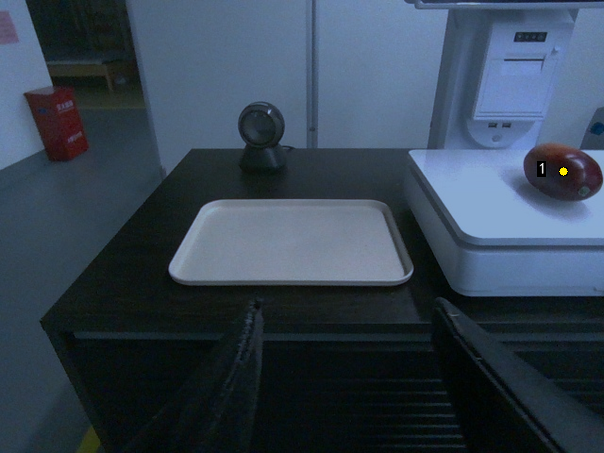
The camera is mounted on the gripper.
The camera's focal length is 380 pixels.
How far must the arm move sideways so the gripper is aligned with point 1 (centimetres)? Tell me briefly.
27.2 centimetres to the right, approximately.

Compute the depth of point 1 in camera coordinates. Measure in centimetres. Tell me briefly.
Around 41.9 centimetres.

